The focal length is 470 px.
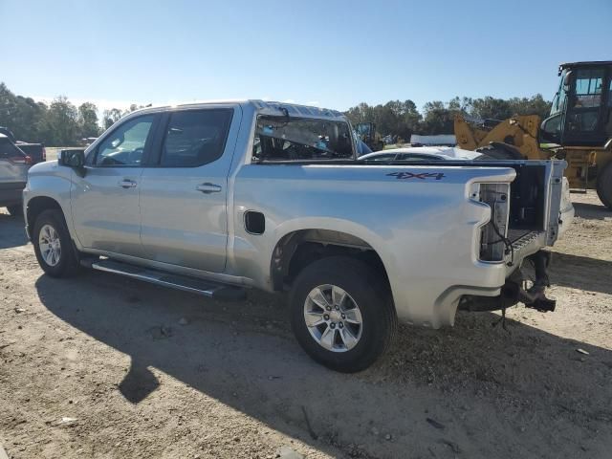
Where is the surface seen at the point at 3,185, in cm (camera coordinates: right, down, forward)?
(-615, -88, 945)

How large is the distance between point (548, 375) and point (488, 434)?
1001 mm

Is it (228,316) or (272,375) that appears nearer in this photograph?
(272,375)

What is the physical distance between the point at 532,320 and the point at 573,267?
2.31 meters

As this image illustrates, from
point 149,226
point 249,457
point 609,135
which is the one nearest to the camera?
point 249,457

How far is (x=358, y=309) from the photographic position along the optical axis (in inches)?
131

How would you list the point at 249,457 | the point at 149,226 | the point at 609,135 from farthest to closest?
1. the point at 609,135
2. the point at 149,226
3. the point at 249,457

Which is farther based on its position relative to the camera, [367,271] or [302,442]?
[367,271]

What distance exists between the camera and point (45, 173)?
5551 mm

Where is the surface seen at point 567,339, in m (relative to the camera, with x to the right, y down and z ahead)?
(2.29, 0.97, 4.07)

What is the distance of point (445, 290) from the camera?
2.97 metres

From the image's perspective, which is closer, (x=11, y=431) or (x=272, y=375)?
(x=11, y=431)

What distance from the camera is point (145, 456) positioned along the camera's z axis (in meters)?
2.61

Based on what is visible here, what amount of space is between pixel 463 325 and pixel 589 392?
1260 mm

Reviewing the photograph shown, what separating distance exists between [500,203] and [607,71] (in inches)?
460

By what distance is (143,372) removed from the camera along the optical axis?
353 centimetres

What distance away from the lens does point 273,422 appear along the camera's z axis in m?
2.91

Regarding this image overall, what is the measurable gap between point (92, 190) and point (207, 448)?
3353 mm

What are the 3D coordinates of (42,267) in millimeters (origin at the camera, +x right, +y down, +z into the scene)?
(-3323, 476, 5867)

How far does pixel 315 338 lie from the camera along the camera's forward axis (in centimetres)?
357

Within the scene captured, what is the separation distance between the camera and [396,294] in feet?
10.4

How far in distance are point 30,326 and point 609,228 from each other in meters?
9.79

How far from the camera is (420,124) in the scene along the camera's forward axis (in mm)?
71750
